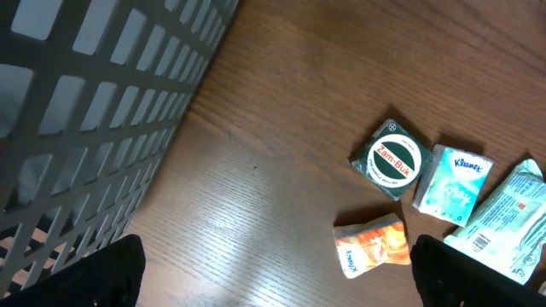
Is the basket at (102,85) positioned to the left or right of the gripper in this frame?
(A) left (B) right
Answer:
(A)
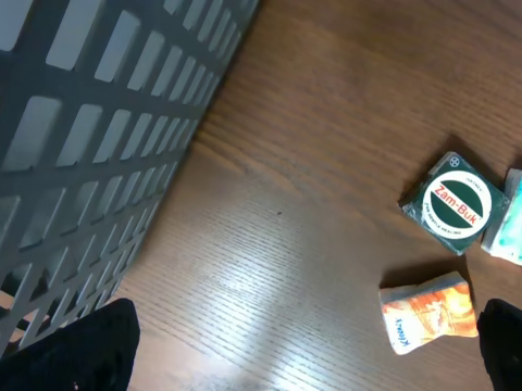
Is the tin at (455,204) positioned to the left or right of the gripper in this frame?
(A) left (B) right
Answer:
(B)
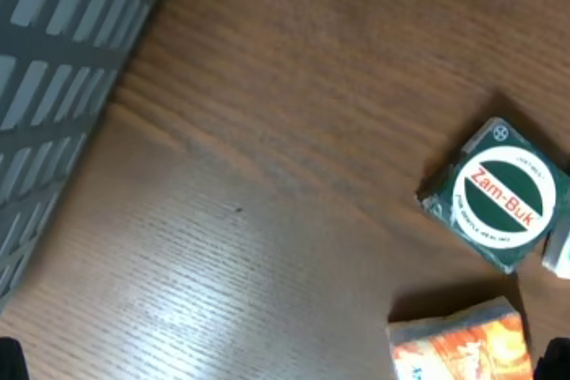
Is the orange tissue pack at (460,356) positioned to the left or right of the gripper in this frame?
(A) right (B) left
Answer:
(A)
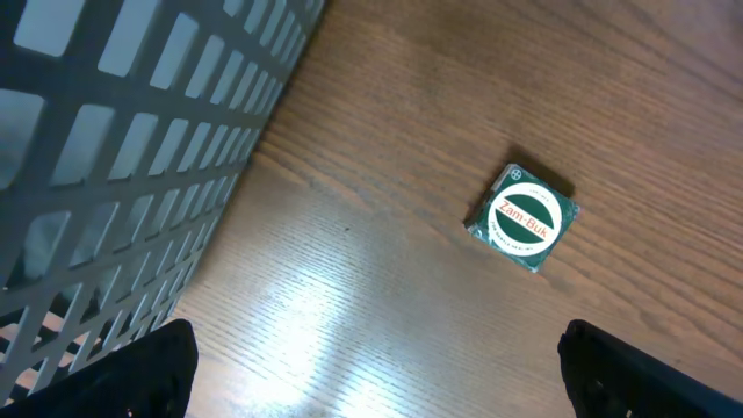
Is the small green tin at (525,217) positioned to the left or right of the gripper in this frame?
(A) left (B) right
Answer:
(B)
